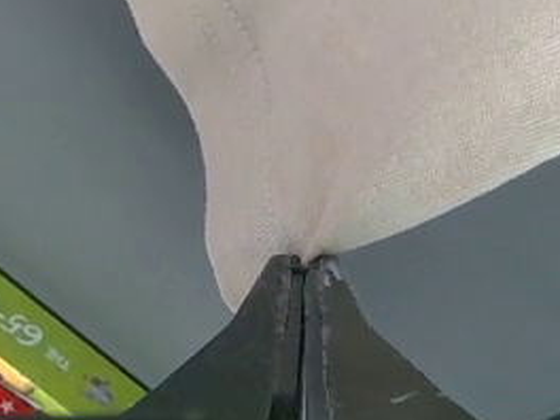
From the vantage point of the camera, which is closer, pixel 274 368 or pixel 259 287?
pixel 274 368

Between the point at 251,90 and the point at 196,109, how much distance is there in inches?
0.59

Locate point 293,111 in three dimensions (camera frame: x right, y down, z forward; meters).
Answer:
(0.003, -0.020, 0.168)

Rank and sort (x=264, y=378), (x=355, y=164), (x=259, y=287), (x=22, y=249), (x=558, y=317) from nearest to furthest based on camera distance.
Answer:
(x=264, y=378), (x=259, y=287), (x=355, y=164), (x=558, y=317), (x=22, y=249)

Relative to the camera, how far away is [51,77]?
20.6cm

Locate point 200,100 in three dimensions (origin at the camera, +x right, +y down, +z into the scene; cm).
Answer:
(-1.8, -2.4, 18.3)

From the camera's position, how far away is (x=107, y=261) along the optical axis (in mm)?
232

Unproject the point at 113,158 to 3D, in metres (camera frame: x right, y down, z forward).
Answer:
(-0.043, -0.013, 0.213)

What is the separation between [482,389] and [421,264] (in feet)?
0.133

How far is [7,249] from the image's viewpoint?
0.241 metres

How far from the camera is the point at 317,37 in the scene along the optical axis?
0.167m

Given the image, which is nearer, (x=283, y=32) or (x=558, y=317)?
(x=283, y=32)

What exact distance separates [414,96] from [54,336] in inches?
5.50

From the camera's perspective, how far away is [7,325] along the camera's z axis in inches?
9.32

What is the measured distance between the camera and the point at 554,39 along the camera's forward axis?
14.7cm

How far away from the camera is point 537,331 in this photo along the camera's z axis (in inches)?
7.93

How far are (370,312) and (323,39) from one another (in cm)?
7.8

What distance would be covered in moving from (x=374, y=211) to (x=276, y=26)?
0.154ft

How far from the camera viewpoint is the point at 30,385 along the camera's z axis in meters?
0.232

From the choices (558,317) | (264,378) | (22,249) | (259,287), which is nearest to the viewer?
(264,378)

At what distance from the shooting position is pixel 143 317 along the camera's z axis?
23.8 centimetres

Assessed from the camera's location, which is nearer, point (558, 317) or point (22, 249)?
point (558, 317)

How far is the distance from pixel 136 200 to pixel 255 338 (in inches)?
4.74
